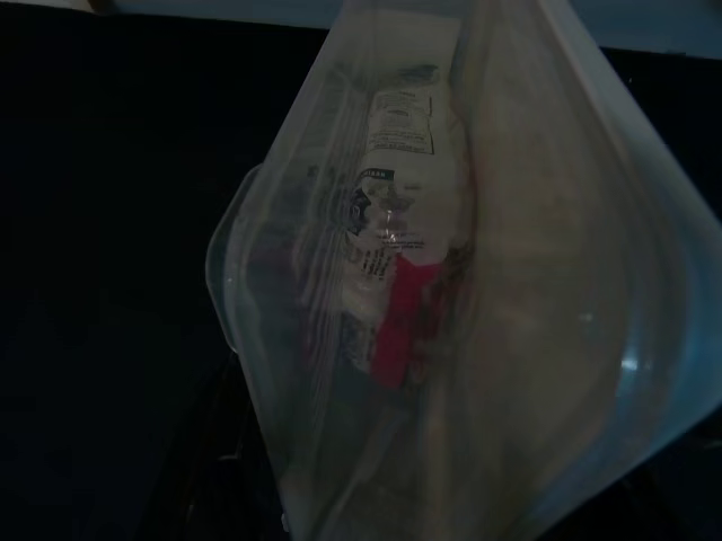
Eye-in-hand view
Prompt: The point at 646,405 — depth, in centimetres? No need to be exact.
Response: About 9 centimetres.

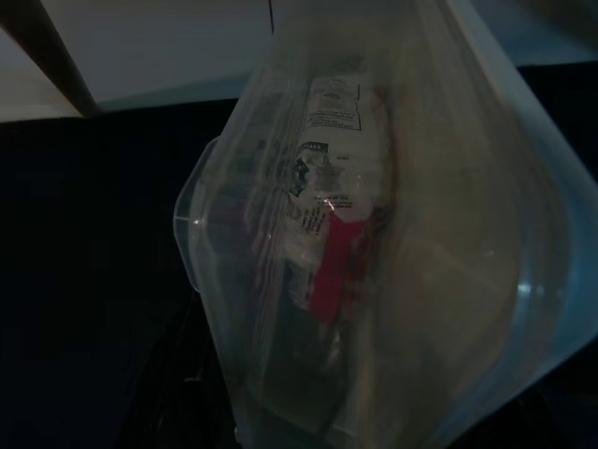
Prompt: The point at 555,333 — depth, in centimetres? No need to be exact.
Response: About 9 centimetres.

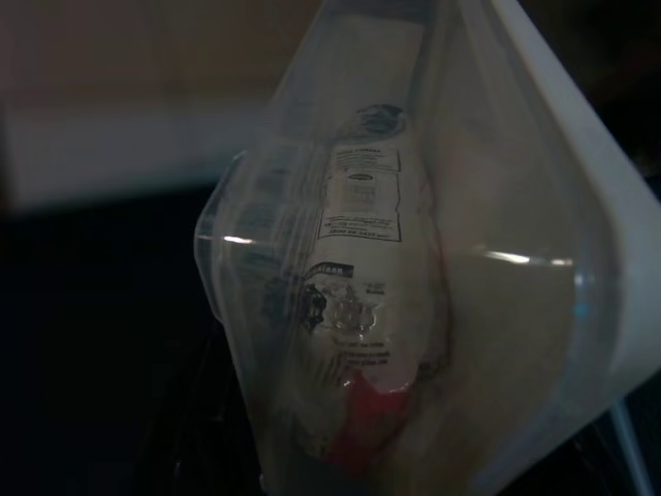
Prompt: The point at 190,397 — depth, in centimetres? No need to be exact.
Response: About 7 centimetres.

